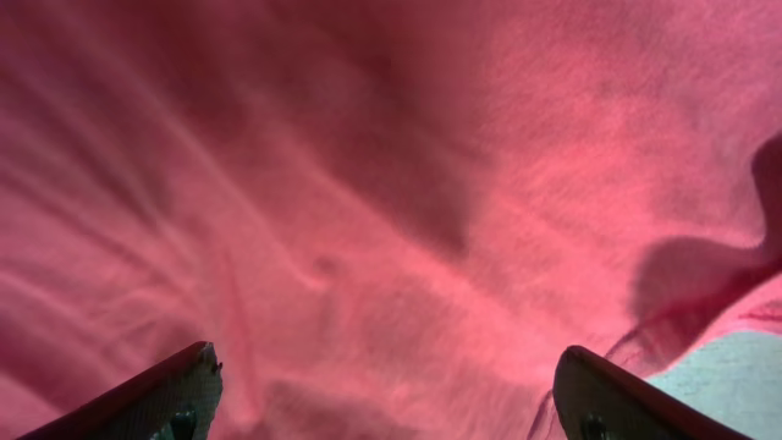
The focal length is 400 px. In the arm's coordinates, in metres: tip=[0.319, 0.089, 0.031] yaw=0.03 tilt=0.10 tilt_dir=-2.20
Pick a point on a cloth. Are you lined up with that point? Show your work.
Cloth: at (391, 209)
Going straight down, the gripper lands at: (395, 259)
Gap right in the image ≈ -0.001 m
Gap up in the image ≈ 0.019 m
Image right, in the arm's axes = (cos(yaw), sin(yaw)) = (cos(0.03), sin(0.03)) = (1.000, 0.030)
Image up, in the arm's axes = (-sin(yaw), cos(yaw)) = (-0.030, 1.000)
Move = gap right · image right + gap up · image up = -0.001 · (1.000, 0.030) + 0.019 · (-0.030, 1.000) = (-0.002, 0.019) m
Goal = tip + move = (0.319, 0.089) + (-0.002, 0.019) = (0.317, 0.108) m
Length of the move = √((-0.002)² + 0.019²) = 0.019 m
Lined up (within 0.02 m)? 0.019 < 0.02, so yes
